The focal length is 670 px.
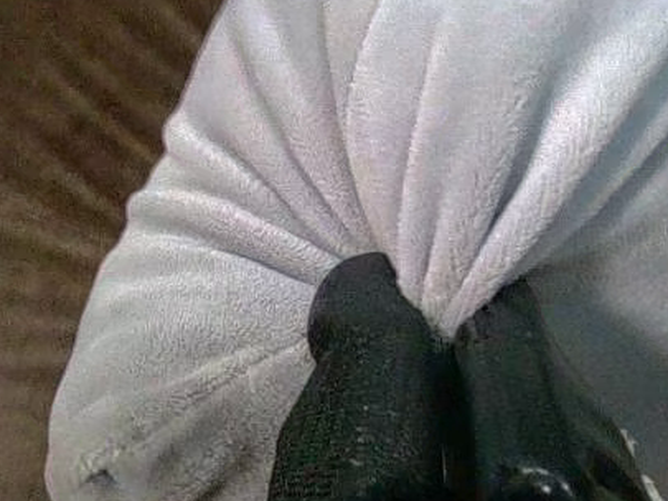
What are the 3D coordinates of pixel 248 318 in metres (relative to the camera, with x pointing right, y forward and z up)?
(-0.014, 0.113, -0.011)

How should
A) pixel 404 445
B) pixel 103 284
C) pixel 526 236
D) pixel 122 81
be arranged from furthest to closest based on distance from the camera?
pixel 122 81 > pixel 103 284 > pixel 526 236 > pixel 404 445

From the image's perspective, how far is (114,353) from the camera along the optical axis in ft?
0.38

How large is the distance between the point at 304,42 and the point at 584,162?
0.176 ft

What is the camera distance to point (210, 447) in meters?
0.11

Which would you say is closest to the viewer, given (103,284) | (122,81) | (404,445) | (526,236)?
(404,445)

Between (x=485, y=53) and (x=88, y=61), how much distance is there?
0.48m

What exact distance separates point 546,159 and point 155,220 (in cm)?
8.9

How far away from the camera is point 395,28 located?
9.1cm

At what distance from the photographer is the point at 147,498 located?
11.3cm

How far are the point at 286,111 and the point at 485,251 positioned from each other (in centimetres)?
4.6

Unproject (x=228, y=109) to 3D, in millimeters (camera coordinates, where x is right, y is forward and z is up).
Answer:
(-21, 136, 28)

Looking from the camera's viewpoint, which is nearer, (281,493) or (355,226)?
(281,493)

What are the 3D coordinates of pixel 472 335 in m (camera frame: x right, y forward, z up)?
(0.016, 0.079, -0.010)

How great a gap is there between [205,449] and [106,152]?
0.45 m

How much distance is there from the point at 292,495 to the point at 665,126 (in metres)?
0.07

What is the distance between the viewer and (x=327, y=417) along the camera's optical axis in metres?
0.07

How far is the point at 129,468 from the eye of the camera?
0.11 meters

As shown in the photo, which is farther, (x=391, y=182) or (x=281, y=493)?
(x=391, y=182)

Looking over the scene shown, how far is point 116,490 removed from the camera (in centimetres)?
11.3

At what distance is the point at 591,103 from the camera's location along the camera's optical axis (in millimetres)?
83

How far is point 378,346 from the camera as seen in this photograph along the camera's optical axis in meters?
0.08
